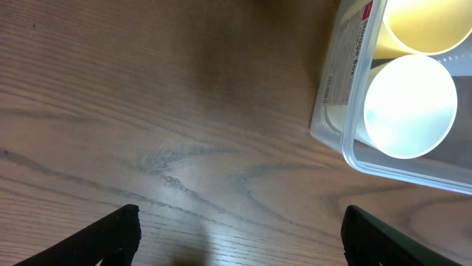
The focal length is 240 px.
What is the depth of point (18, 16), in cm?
22.2
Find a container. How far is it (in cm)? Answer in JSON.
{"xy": [439, 170], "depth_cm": 28.9}
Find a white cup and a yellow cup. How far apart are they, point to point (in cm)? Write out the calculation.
White cup: pixel (410, 103), depth ≈ 18.6 cm
Yellow cup: pixel (426, 25), depth ≈ 19.3 cm
Gap across the image ≈ 6.7 cm
Depth gap = 19.3 - 18.6 = 0.7 cm
Straight-line distance = √(gap across the image² + depth gap²) = √(6.7² + 0.7²) = 6.7 cm
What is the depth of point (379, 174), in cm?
17.1
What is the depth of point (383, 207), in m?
0.289
